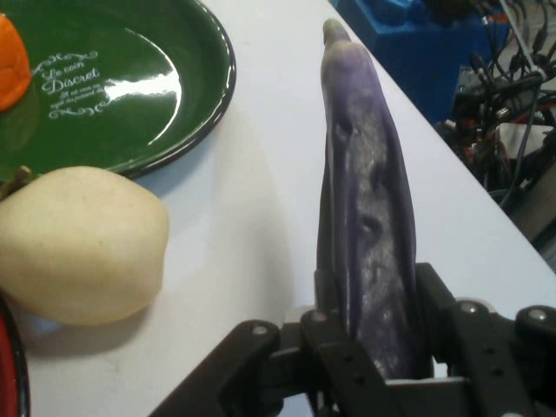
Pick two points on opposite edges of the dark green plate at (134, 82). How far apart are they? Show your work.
Real size: about 14.0 cm
Edges: (28, 90), (233, 90)
Size in pixels = 233 - 28 = 205 px
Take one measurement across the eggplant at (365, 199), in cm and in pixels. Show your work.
Real size: about 3.1 cm
Edges: (321, 205), (409, 194)
Size in pixels = sqrt((409 - 321)^2 + (205 - 194)^2) = 89 px
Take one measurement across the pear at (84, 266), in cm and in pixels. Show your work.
Real size: about 7.6 cm
Edges: (84, 167), (84, 324)
Size in pixels = 324 - 167 = 157 px
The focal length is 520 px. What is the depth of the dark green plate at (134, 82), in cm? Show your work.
Distance from the camera = focal length * real size / size in pixels = 520 * 14.0 / 205 = 35.5 cm
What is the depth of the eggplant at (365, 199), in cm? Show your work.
Distance from the camera = focal length * real size / size in pixels = 520 * 3.1 / 89 = 18.1 cm
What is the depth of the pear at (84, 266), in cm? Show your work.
Distance from the camera = focal length * real size / size in pixels = 520 * 7.6 / 157 = 25.2 cm
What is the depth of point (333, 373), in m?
0.11
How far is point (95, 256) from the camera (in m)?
0.24
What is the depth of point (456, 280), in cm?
33.2
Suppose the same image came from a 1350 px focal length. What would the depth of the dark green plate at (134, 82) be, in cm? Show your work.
Distance from the camera = focal length * real size / size in pixels = 1350 * 14.0 / 205 = 92.2 cm
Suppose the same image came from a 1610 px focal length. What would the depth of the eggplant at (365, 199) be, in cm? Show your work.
Distance from the camera = focal length * real size / size in pixels = 1610 * 3.1 / 89 = 56.1 cm
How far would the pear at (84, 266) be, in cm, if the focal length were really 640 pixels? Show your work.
Distance from the camera = focal length * real size / size in pixels = 640 * 7.6 / 157 = 31.0 cm
